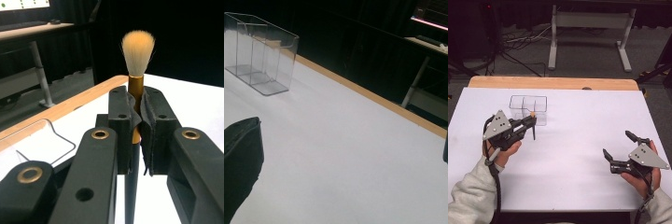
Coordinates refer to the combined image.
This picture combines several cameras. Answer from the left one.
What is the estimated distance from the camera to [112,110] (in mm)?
89

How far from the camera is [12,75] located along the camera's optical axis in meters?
1.705

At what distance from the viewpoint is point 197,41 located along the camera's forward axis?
1.000 metres

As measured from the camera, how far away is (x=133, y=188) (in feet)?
0.412

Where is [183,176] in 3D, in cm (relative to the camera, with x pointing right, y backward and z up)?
(2.7, -7.5, -2.4)

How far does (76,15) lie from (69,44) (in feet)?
1.103

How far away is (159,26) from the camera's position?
1.153 metres

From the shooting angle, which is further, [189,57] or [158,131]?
[189,57]

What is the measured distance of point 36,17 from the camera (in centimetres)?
195.9

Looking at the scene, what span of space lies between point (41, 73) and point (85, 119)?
59.09 inches

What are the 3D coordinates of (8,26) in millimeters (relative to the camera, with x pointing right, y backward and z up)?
(-706, -1410, 586)

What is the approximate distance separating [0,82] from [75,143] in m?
1.512

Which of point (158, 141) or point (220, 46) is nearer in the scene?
point (158, 141)

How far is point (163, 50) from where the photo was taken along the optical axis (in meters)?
1.181

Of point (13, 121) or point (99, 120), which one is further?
point (13, 121)

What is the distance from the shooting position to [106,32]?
56.08 inches

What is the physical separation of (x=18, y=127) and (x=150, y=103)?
0.447 metres

